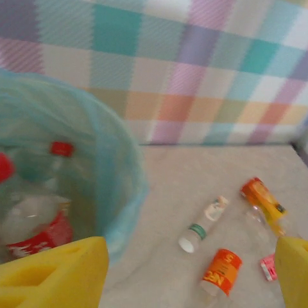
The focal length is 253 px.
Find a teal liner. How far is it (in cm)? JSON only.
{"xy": [113, 167], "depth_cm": 29.0}
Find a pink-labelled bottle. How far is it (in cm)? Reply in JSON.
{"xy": [268, 267], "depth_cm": 54.1}
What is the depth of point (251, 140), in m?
0.90
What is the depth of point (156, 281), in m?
0.49
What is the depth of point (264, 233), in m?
0.65
